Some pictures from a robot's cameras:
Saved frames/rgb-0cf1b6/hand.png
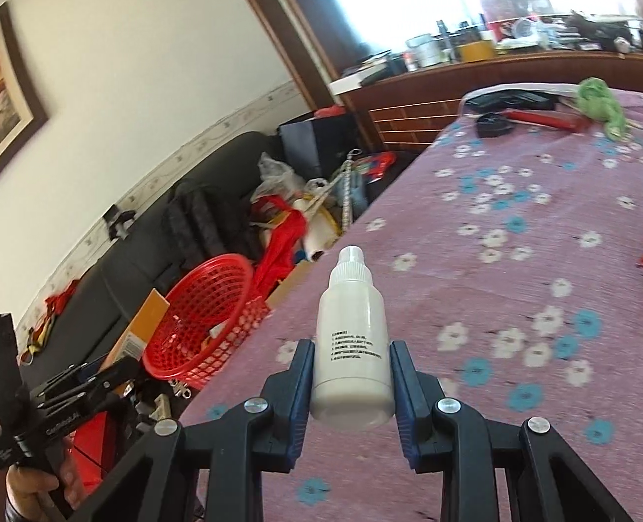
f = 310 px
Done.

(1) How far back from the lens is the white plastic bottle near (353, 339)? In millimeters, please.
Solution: 100 mm
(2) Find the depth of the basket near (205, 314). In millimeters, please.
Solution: 483 mm
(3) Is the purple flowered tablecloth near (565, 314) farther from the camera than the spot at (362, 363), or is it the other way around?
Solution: the purple flowered tablecloth near (565, 314)
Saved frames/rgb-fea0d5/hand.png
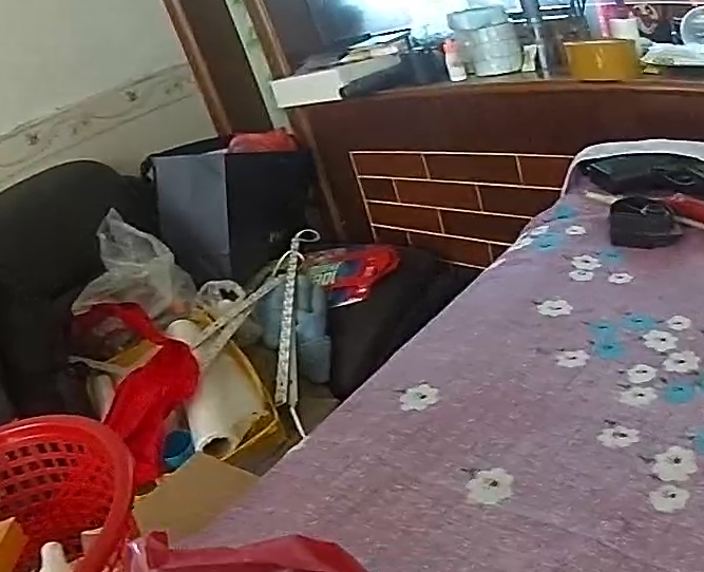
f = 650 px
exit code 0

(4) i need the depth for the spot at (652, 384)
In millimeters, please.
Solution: 347 mm
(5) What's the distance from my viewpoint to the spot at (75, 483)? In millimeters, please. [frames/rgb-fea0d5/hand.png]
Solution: 385 mm
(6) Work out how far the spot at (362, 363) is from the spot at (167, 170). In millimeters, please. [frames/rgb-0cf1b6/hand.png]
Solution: 1491 mm
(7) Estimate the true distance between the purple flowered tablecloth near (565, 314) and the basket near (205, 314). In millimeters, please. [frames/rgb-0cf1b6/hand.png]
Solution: 493 mm
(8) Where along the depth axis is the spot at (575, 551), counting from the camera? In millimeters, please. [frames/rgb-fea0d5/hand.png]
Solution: 251 mm
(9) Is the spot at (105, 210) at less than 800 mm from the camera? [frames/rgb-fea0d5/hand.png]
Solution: nope
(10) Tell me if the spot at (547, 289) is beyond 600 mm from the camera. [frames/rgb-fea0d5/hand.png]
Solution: nope
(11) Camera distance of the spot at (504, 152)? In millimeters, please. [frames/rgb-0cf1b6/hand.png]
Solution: 371 mm
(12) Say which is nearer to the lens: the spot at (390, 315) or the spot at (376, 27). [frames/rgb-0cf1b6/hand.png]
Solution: the spot at (390, 315)
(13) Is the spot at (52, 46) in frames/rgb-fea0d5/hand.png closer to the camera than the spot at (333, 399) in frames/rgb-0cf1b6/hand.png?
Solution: nope
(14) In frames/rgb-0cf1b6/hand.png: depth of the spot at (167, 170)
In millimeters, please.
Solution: 1288 mm
